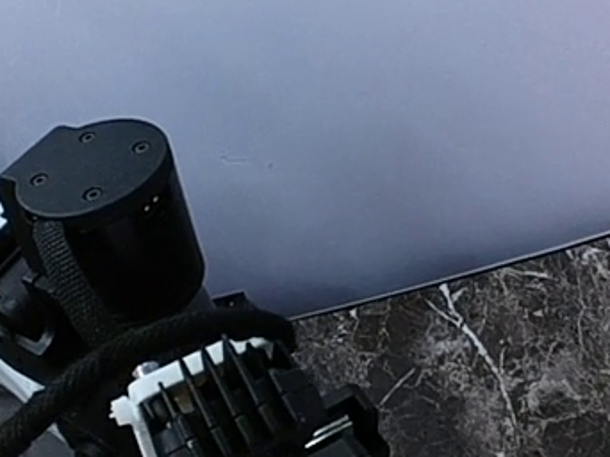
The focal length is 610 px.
Of the two, point (475, 284) and point (34, 174), the farther is point (475, 284).
Relative to the camera, point (445, 368) sits at a depth of 46.4 cm.
Point (147, 2) and point (254, 291) differ in depth, and the closer of them is point (147, 2).
Measured in 3D, the distance from point (445, 368) to point (147, 2) is 36.6 cm.
